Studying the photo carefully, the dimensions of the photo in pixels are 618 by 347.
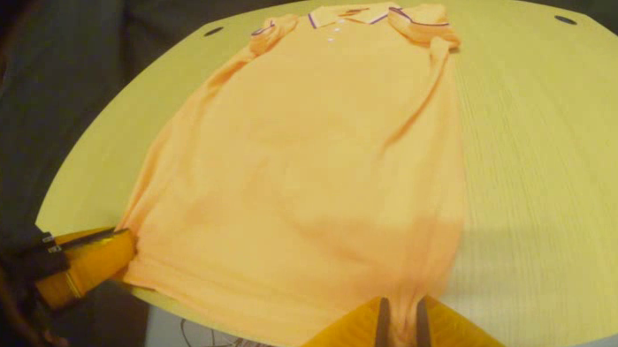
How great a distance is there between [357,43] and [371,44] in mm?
21

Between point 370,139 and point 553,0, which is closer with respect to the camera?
point 370,139

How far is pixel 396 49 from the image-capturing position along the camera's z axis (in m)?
0.318

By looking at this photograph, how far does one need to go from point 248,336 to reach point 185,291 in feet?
0.214

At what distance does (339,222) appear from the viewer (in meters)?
0.181

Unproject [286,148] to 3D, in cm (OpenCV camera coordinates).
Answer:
(-2.0, -2.4, 24.3)

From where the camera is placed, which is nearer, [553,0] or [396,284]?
[396,284]

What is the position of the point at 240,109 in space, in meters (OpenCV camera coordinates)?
(-0.080, -0.080, 0.305)

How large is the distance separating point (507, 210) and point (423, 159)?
7.6 centimetres

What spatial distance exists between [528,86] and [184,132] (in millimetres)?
391

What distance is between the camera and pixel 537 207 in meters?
0.143

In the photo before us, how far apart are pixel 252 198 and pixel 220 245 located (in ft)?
0.157

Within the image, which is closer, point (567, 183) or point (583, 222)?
point (583, 222)

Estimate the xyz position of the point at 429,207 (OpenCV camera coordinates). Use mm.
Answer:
(78, 26, 170)

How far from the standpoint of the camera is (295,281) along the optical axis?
0.166m

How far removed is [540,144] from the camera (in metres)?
0.173

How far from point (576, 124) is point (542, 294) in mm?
193

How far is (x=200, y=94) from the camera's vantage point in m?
0.354

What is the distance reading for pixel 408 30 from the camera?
0.319 metres

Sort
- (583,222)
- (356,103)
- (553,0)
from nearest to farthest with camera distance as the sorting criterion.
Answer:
(583,222)
(356,103)
(553,0)

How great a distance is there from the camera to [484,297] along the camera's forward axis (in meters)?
0.123

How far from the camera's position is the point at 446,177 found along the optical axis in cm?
18.2

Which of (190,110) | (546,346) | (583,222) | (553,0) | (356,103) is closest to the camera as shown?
(546,346)
